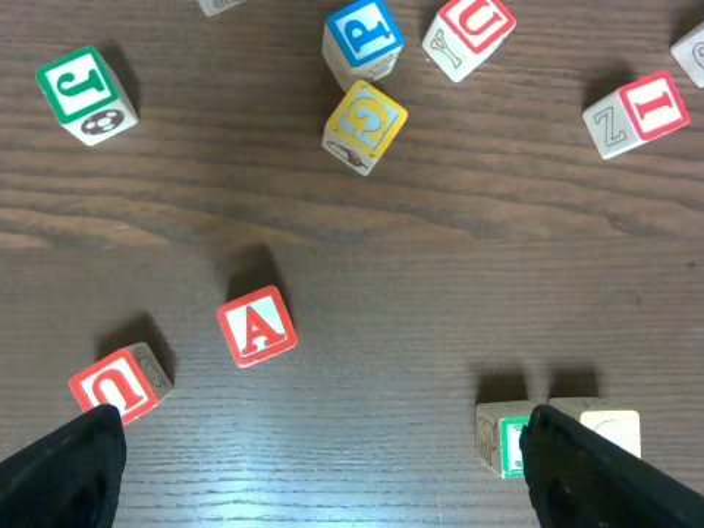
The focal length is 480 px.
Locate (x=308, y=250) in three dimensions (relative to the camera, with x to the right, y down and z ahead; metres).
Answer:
(-0.023, -0.007, 0.250)

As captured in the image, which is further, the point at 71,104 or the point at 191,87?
the point at 191,87

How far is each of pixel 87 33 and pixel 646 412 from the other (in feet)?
1.195

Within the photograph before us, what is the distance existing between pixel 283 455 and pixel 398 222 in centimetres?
13.5

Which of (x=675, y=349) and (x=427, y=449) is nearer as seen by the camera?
(x=427, y=449)

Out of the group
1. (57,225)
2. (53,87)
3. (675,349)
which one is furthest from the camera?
(675,349)

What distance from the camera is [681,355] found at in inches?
10.76

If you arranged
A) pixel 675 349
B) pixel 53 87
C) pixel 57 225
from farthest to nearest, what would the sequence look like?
pixel 675 349 → pixel 57 225 → pixel 53 87

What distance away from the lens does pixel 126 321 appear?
0.235 m

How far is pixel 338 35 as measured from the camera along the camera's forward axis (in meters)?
0.229

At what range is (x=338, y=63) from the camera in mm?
242

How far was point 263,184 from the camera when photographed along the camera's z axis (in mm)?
249

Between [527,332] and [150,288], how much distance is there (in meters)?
0.200

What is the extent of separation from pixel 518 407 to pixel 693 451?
10.8 centimetres

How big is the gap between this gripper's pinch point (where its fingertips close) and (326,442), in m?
0.161

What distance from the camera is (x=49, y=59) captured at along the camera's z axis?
238mm

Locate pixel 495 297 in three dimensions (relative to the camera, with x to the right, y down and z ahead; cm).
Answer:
(7.6, 1.8, 26.2)

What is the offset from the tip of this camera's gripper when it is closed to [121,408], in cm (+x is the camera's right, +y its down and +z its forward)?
(-9.5, 3.0, 10.9)

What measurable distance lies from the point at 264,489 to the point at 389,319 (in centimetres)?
10.8

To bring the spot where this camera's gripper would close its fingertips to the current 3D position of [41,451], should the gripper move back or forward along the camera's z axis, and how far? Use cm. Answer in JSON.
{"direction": "back", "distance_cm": 2.6}

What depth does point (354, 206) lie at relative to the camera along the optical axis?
0.255 metres

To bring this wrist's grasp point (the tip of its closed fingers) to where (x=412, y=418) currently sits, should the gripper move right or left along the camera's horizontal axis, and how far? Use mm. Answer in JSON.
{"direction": "right", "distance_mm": 39}

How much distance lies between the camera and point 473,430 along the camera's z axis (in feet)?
0.838

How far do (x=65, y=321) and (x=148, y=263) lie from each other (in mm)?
51

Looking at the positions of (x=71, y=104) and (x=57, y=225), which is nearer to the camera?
(x=71, y=104)

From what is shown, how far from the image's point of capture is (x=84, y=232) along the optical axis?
9.25 inches

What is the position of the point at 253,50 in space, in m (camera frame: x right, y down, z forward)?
(-0.054, -0.115, 0.253)
